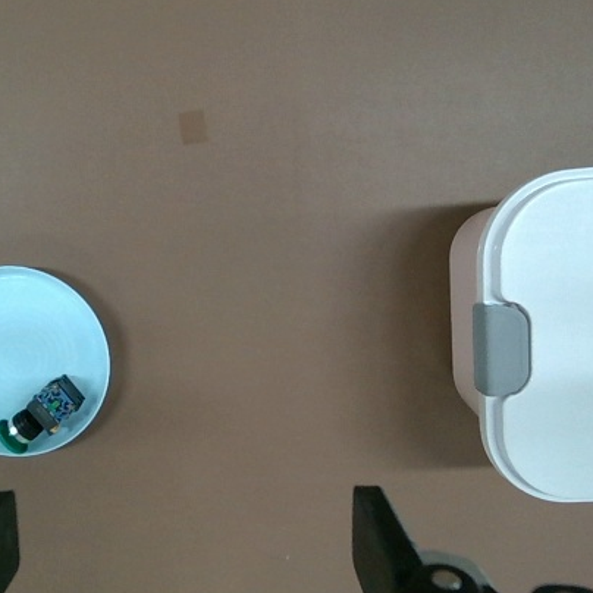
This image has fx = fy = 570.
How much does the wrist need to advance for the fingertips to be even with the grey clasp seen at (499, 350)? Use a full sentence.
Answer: Only counting the approach direction, the grey clasp seen at (499, 350) is forward of the fingertip plane by 23.0 centimeters.
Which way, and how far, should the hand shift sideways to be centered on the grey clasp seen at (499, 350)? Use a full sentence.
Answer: The off-center distance of the grey clasp seen at (499, 350) from the gripper centerline is 20.1 centimeters right.
